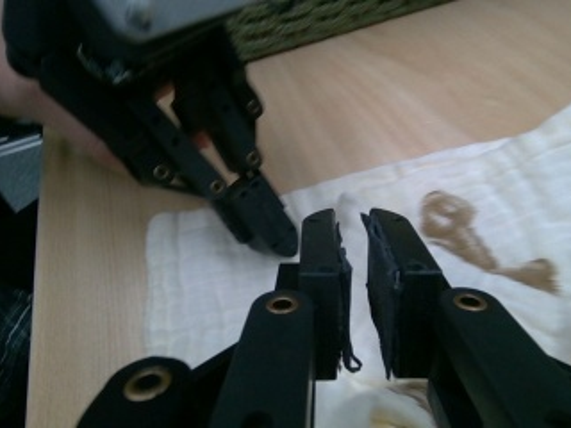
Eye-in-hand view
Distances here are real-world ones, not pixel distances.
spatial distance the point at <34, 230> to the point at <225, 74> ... 0.250m.
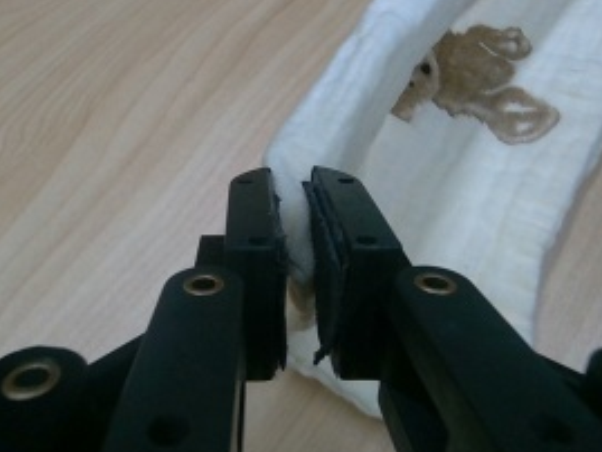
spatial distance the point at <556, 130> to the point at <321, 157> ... 0.113m.
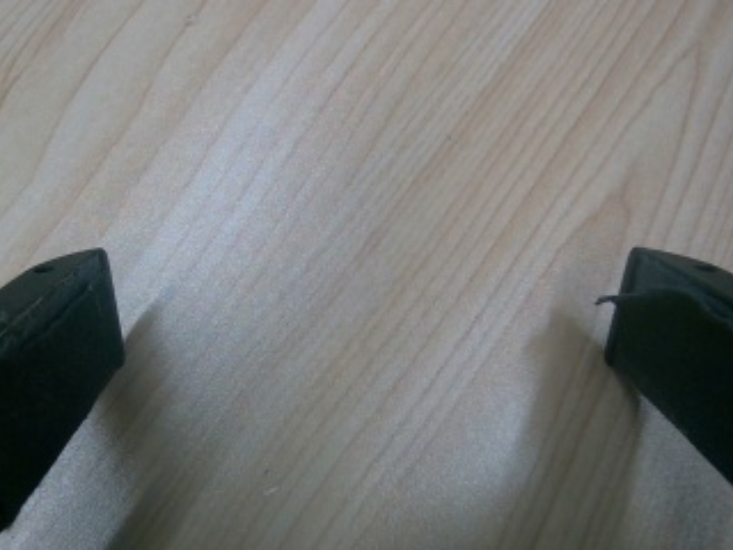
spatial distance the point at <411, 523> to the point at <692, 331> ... 0.053m.
